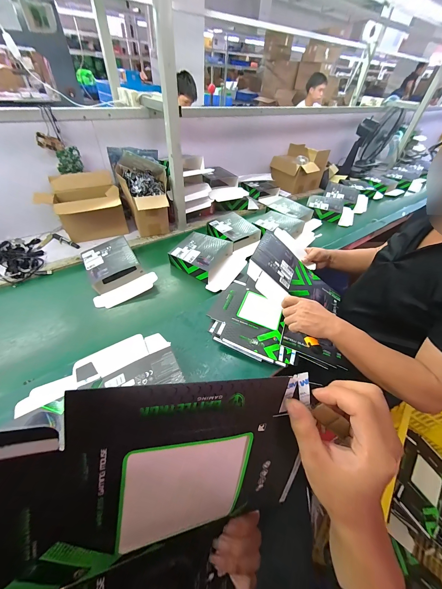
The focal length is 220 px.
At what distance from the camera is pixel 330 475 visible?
7.78 inches

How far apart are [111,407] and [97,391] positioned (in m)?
0.018

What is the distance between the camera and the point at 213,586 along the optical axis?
26.1 centimetres

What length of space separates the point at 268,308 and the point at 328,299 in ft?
0.765

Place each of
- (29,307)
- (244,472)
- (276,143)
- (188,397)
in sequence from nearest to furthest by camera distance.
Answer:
(188,397) < (244,472) < (29,307) < (276,143)

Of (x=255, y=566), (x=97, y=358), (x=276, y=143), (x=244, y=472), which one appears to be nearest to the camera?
(x=244, y=472)

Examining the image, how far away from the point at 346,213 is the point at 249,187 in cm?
58.8

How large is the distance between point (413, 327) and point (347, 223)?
84.2 centimetres

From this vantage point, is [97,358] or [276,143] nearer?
[97,358]

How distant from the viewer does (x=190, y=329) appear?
2.134 feet

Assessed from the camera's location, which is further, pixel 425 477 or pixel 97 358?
pixel 425 477

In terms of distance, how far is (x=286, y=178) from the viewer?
1.399m

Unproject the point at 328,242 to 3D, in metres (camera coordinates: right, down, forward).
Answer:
(0.494, -0.238, 1.021)

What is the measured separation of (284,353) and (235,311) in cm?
18.7

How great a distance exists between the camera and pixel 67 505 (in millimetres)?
178

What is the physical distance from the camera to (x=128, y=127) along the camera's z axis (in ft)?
3.076

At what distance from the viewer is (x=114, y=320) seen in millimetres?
678

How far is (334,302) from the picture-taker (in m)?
0.776

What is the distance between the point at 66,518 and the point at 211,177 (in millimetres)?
1235

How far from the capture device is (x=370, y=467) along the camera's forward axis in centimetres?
18.0

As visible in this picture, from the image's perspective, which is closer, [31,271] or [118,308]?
[118,308]

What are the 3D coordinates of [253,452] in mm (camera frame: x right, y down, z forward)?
(35, 168, 236)

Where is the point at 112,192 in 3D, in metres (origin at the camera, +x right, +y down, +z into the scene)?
(-0.456, -0.427, 0.932)
